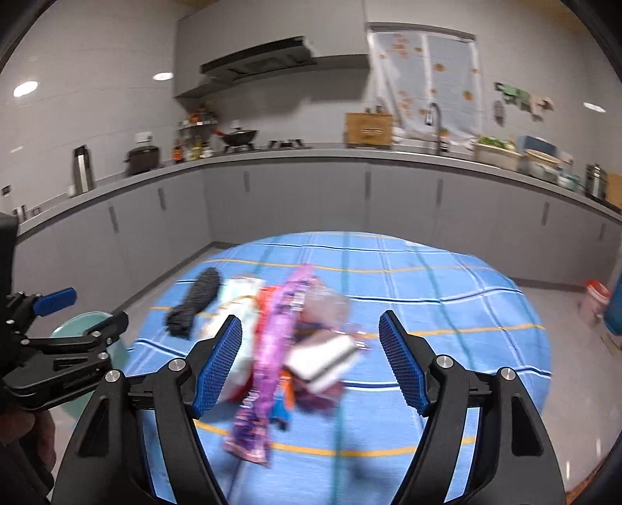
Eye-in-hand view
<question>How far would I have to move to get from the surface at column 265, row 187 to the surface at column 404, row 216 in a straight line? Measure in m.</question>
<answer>0.9</answer>
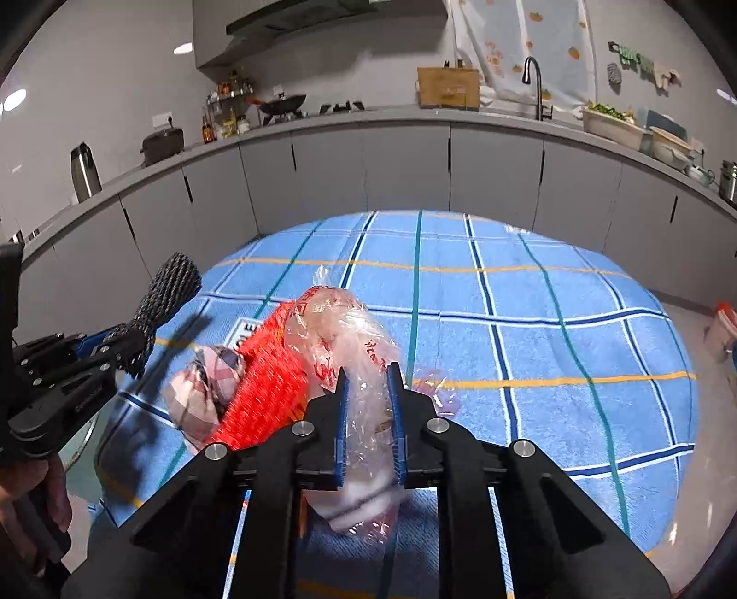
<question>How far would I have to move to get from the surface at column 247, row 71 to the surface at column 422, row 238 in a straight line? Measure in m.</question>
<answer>2.3</answer>
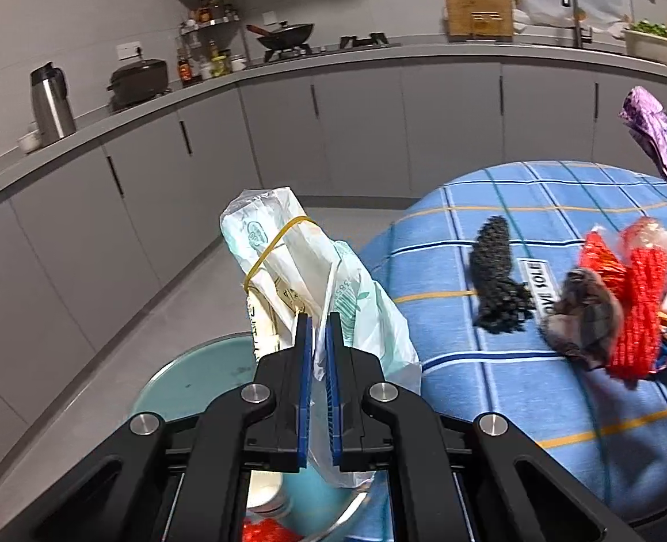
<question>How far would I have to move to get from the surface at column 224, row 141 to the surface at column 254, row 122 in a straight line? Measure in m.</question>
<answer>0.2</answer>
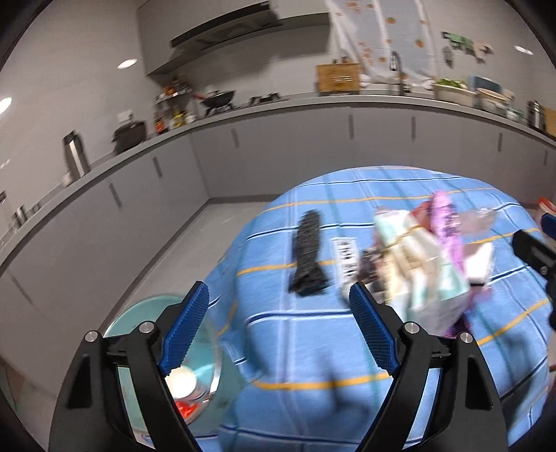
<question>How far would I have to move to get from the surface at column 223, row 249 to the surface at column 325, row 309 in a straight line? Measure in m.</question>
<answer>1.2</answer>
